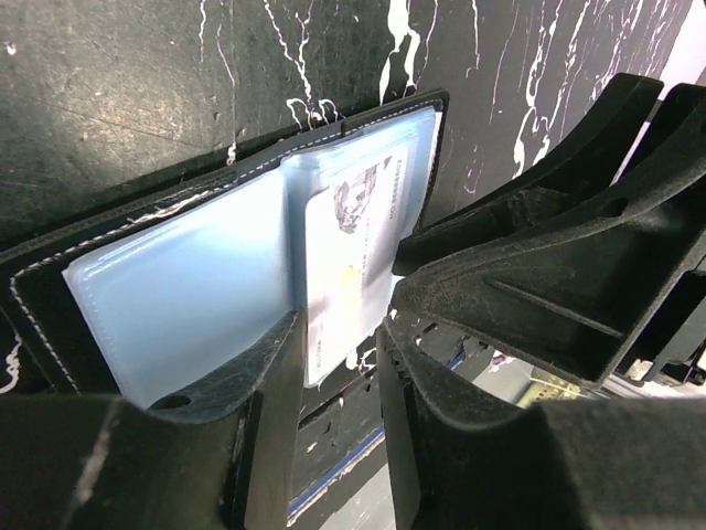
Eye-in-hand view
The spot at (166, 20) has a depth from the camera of 9 cm.
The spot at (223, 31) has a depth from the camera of 10 cm.
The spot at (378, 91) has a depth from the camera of 15 cm.
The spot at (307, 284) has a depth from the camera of 15 cm.
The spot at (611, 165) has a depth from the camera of 17 cm.
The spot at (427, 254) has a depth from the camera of 19 cm.
